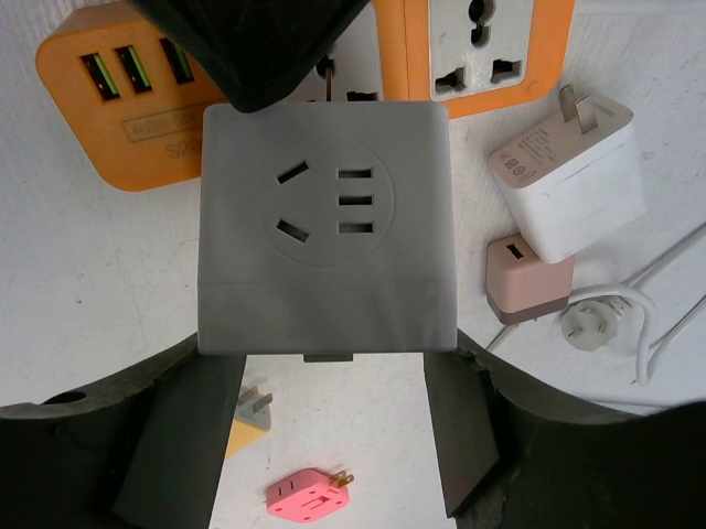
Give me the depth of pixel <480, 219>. 22.4 centimeters
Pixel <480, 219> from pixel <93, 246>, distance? 18.4 centimeters
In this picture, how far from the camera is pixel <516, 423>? 6.7 centimeters
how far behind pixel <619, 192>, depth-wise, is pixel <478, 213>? 3.2 centimeters
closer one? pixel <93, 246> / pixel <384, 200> pixel <384, 200>
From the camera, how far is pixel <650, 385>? 39.9 centimeters
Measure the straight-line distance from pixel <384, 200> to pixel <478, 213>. 13.7 centimeters
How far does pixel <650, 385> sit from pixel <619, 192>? 30.0 centimeters
